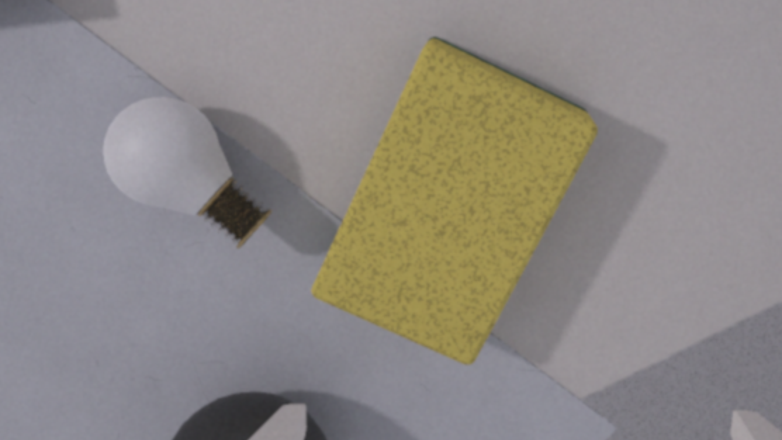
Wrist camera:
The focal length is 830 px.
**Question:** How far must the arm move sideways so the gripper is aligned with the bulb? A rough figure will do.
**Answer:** 0.09 m left

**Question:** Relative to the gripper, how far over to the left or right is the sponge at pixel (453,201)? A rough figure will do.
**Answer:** 0.01 m left

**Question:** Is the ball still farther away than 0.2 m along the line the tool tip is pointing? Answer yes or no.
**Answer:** No

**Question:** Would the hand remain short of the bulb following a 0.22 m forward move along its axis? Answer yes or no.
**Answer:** No

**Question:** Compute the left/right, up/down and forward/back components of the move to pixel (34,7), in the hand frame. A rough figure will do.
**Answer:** 0.14 m left, 0.04 m up and 0.17 m forward

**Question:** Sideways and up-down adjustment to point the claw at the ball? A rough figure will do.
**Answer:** 0.08 m left and 0.09 m down

